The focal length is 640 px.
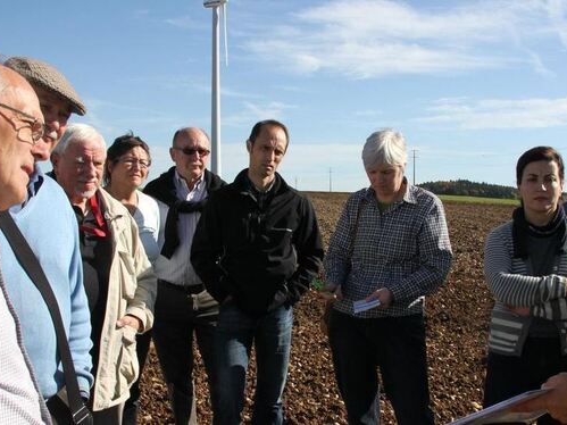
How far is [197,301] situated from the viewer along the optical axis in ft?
15.2

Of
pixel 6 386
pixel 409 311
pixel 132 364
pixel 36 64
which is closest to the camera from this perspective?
pixel 6 386

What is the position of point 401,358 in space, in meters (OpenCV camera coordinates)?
(0.73, 0.90, 3.98)

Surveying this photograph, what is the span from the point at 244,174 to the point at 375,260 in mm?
1048

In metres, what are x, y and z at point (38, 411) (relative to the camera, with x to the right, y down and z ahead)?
(-0.70, 0.57, 1.81)

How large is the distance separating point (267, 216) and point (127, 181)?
43.3 inches

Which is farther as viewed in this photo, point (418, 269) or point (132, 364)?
point (418, 269)

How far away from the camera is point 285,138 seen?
14.5ft

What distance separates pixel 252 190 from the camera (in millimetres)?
4298

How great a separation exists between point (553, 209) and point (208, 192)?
96.7 inches

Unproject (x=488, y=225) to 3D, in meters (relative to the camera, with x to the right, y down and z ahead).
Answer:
(8.03, 0.51, 25.33)

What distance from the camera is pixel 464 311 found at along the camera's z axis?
9.55 metres

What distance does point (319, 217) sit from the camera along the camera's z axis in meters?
27.7

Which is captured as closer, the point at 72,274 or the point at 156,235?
the point at 72,274

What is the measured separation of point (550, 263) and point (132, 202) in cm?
280

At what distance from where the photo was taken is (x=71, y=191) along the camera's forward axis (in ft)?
11.4

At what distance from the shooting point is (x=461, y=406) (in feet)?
19.0

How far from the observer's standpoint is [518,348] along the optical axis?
11.9ft

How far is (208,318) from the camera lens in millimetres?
4641

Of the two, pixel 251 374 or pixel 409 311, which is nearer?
pixel 409 311

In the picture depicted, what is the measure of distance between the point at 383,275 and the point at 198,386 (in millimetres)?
2755

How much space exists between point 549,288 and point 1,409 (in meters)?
2.90

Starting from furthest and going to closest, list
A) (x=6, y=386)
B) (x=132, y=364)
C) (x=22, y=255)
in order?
(x=132, y=364), (x=22, y=255), (x=6, y=386)
